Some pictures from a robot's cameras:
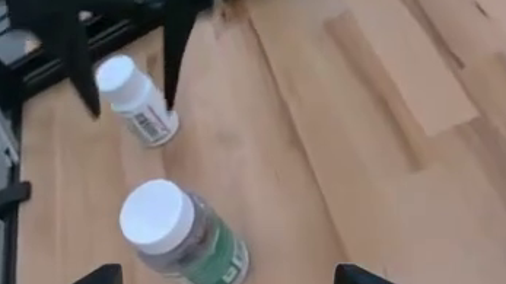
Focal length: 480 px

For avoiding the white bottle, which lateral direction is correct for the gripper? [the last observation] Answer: right
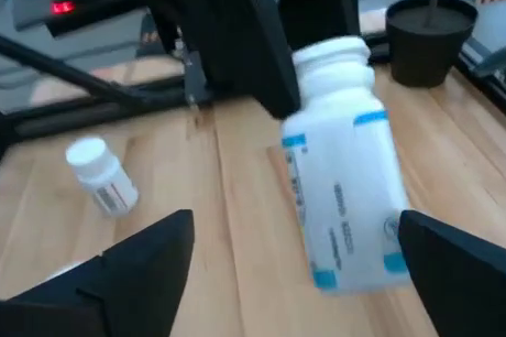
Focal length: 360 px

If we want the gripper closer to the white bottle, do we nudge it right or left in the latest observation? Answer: right
